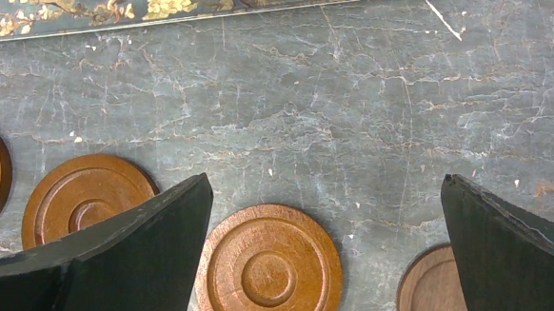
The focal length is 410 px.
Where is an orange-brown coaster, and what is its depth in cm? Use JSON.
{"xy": [97, 186], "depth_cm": 31.9}
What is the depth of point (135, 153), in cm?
33.1
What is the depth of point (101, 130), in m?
0.335
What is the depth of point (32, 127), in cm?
33.8
